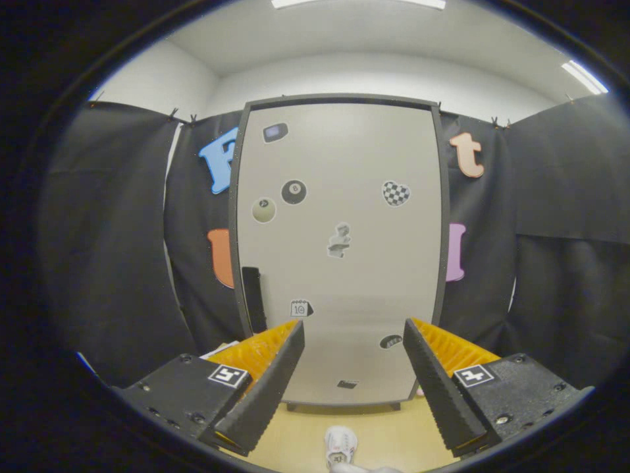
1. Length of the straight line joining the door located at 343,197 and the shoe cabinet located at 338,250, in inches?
I'd say 4 inches.
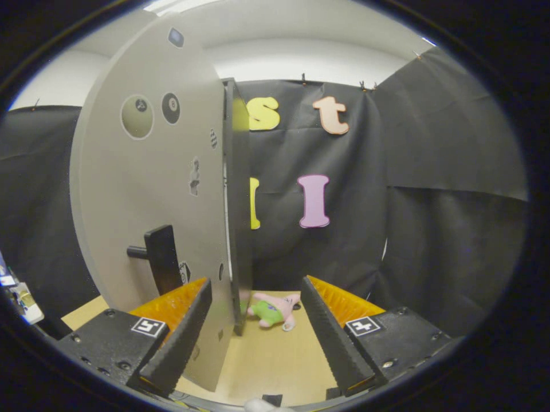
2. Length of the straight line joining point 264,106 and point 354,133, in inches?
I'd say 22 inches.
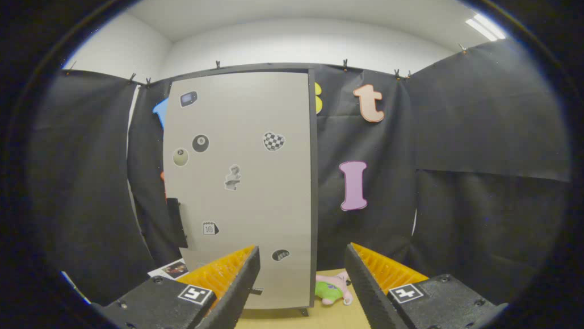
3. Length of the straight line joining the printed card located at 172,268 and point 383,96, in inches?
I'd say 65 inches.
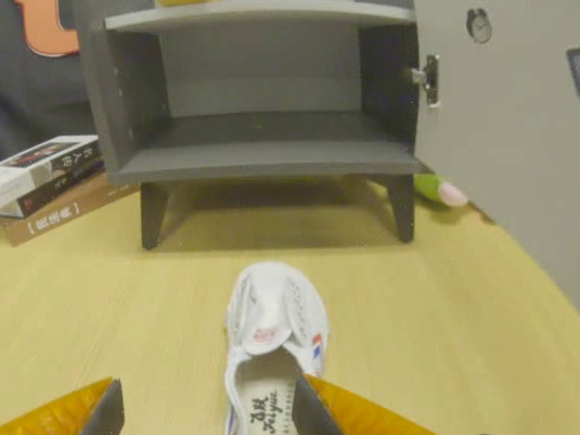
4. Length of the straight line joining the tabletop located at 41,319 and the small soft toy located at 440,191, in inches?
I'd say 23 inches.
